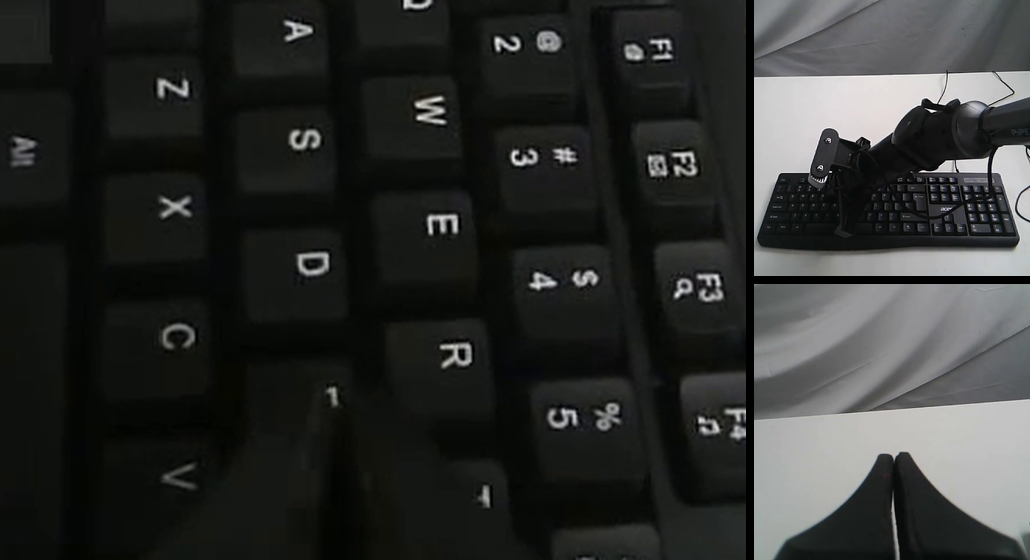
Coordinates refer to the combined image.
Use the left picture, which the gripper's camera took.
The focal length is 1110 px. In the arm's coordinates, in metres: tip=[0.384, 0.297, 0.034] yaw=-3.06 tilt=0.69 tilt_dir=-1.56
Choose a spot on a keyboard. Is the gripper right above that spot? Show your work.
Keyboard: pixel (55, 277)
Where the gripper would land: (319, 533)
Offset right in the image ≈ -0.037 m
Offset up in the image ≈ 0.033 m
Image right, in the arm's axes = (cos(yaw), sin(yaw)) = (cos(-3.06), sin(-3.06)) = (-0.997, -0.082)
Image up, in the arm's axes = (-sin(yaw), cos(yaw)) = (0.082, -0.997)
Move = offset right * image right + offset up * image up = -0.037 * (-0.997, -0.082) + 0.033 * (0.082, -0.997) = (0.040, -0.030) m
Goal = tip + move = (0.384, 0.297) + (0.040, -0.030) = (0.424, 0.267) m
Distance to move = sqrt(0.040^2 + (-0.030)^2) = 0.050 m
Lined up (within 0.02 m)? 0.050 >= 0.02, so no
